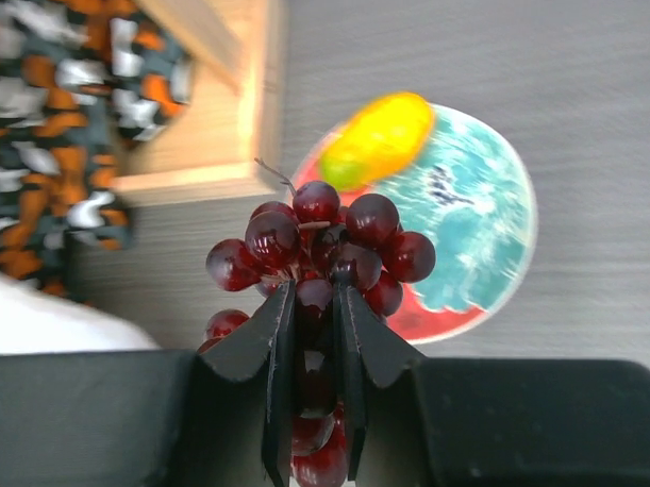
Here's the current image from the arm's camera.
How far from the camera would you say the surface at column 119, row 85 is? The distance between the lens and the surface at column 119, row 85 is 47 cm.
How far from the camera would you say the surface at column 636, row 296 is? The distance between the lens and the surface at column 636, row 296 is 32 cm.
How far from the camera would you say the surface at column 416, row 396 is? The distance between the lens and the surface at column 416, row 396 is 4 cm.
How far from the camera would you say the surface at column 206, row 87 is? The distance between the lens and the surface at column 206, row 87 is 49 cm.
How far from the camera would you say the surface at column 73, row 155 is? The distance between the lens and the surface at column 73, row 155 is 46 cm.
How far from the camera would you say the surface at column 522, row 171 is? The distance between the lens and the surface at column 522, row 171 is 34 cm.
